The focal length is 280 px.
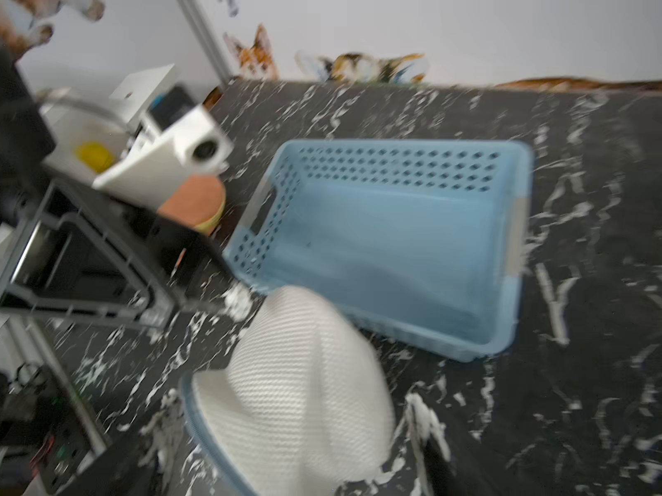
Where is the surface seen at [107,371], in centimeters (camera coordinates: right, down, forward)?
(-35.5, 18.3, 39.5)

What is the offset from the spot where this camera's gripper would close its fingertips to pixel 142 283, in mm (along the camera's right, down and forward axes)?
(-90, -34, 43)

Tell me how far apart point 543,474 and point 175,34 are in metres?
0.945

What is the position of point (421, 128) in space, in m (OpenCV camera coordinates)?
(0.142, -0.182, 0.478)

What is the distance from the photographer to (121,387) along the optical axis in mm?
375

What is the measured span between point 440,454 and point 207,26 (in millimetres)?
907

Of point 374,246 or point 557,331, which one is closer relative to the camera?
point 557,331

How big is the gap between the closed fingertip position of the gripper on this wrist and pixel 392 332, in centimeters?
21.4

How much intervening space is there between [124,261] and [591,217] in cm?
44.8

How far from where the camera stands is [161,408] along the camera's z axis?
8.3cm

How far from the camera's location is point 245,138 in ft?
1.976

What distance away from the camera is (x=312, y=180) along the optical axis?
460 mm

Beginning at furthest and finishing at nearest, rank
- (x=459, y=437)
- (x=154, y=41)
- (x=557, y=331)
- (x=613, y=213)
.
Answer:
(x=154, y=41) > (x=613, y=213) > (x=557, y=331) > (x=459, y=437)

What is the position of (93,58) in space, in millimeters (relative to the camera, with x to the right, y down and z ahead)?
(-491, -366, 518)

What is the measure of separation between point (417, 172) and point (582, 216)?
180 mm

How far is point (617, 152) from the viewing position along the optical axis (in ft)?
1.238

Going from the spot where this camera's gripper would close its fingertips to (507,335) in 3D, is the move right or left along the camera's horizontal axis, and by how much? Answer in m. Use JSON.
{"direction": "right", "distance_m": 0.143}

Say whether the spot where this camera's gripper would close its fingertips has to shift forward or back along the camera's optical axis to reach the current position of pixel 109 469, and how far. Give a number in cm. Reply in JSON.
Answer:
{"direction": "back", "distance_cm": 3.6}

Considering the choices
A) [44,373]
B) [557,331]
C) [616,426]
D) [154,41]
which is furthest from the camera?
[154,41]

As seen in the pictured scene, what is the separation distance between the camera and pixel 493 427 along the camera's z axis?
0.889ft

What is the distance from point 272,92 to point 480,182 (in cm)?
52.4

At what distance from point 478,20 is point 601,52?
16.2 cm

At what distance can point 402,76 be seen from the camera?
1.875 feet

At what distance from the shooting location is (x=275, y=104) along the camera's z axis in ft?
2.088

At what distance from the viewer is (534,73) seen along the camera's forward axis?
478mm

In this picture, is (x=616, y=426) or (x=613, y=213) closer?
(x=616, y=426)

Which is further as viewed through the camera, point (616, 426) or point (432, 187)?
point (432, 187)
